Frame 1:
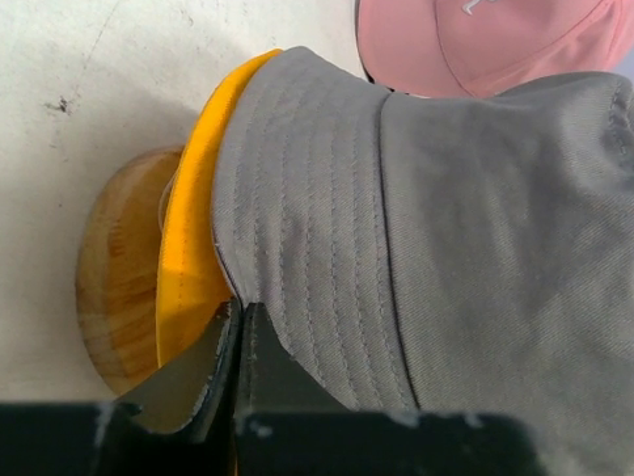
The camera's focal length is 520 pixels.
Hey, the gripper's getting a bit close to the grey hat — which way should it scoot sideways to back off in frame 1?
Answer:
left
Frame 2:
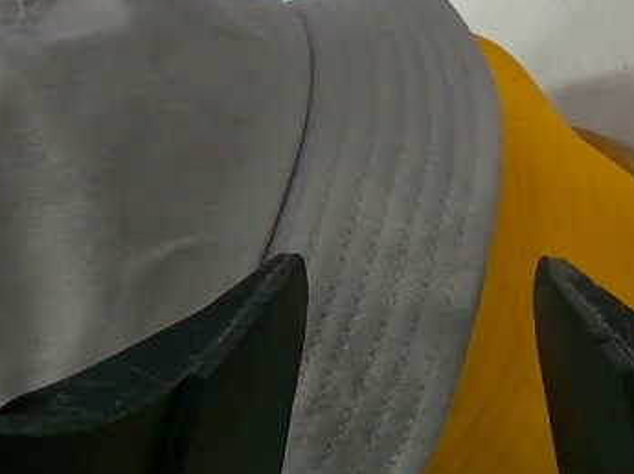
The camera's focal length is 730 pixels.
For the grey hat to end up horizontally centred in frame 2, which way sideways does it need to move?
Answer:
right
